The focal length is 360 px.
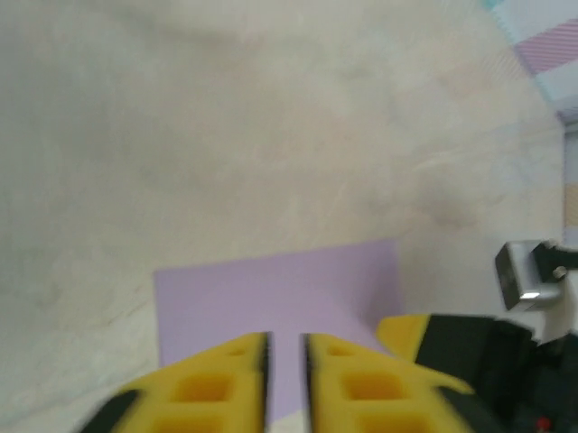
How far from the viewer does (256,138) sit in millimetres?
224

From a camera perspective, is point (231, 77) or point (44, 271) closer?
point (44, 271)

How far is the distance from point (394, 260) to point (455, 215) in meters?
0.120

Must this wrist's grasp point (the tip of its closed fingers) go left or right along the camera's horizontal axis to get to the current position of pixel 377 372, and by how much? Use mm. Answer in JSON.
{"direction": "right", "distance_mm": 18}

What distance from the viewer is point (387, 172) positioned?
12.07 inches

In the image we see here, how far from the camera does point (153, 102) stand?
7.32 inches

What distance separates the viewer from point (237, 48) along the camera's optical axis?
0.221m

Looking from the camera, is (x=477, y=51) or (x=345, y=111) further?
(x=477, y=51)

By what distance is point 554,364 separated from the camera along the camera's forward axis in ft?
0.576

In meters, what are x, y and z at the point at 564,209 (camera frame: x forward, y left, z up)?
(0.617, -0.493, 0.014)

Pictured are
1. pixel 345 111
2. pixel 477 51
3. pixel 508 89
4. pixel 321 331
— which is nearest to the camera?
pixel 321 331

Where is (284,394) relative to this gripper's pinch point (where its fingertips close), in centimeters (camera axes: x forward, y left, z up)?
(12.7, 0.1, -7.5)

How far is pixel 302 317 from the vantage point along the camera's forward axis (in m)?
0.234

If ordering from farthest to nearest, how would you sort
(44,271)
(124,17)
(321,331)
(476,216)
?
(476,216) > (321,331) > (124,17) > (44,271)

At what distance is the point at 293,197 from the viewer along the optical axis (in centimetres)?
23.9

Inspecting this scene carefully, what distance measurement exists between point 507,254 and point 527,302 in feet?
0.108

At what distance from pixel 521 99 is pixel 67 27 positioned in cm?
59.9

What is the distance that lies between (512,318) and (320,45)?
40.2cm

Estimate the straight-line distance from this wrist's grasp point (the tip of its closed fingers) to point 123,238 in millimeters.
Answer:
113

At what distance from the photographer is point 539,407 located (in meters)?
0.164

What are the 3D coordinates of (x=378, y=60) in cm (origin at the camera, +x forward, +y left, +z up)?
(31.4, -8.5, 14.0)

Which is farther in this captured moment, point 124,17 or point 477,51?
point 477,51

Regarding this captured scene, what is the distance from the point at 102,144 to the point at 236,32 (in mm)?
113

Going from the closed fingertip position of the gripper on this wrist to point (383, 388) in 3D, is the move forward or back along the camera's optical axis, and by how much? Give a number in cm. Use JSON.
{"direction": "back", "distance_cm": 2.1}

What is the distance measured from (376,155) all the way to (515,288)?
0.462ft

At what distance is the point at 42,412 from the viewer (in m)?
0.145

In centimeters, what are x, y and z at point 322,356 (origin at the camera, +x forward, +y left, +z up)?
(7.5, -0.8, -2.9)
